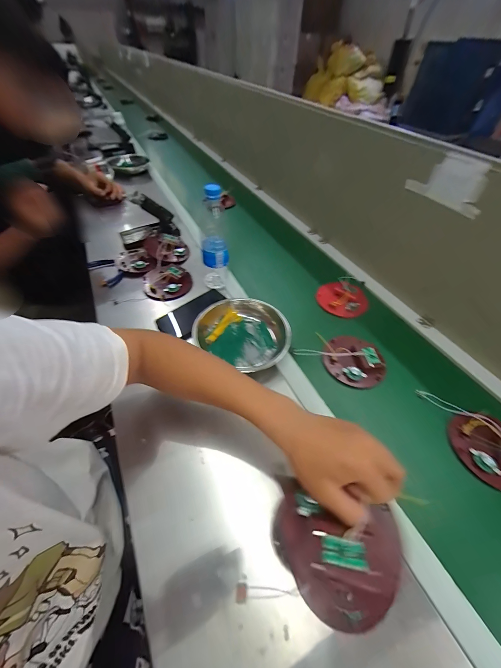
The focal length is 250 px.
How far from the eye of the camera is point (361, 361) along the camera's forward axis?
0.492m

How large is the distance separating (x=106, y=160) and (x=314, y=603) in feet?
5.231

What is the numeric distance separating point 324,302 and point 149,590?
32.96 inches

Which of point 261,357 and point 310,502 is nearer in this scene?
point 310,502

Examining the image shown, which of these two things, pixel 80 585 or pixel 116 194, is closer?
pixel 80 585

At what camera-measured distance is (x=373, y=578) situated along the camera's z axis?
0.223m

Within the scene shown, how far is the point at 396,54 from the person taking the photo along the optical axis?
0.959 metres

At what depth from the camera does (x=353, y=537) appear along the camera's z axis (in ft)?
0.796

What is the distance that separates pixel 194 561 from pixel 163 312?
659 millimetres

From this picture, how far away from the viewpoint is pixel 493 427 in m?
0.403

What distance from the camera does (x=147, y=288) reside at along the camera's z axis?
0.624 metres

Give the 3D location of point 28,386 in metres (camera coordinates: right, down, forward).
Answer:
(-0.170, 0.040, 0.194)

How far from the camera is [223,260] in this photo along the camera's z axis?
582mm

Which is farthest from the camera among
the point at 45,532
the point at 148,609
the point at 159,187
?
the point at 159,187

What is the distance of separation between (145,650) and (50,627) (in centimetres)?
17.0

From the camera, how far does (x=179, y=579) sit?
0.647 meters

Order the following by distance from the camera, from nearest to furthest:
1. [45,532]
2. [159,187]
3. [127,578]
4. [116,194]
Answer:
[45,532], [127,578], [116,194], [159,187]

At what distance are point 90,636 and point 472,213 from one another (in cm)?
86.6

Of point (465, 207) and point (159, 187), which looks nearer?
point (465, 207)

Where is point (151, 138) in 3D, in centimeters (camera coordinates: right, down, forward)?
(-61.2, -120.8, 156.6)

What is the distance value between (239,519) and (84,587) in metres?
0.506

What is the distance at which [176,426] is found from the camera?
1.726 feet

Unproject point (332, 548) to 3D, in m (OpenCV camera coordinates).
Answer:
(0.077, 0.200, 0.237)
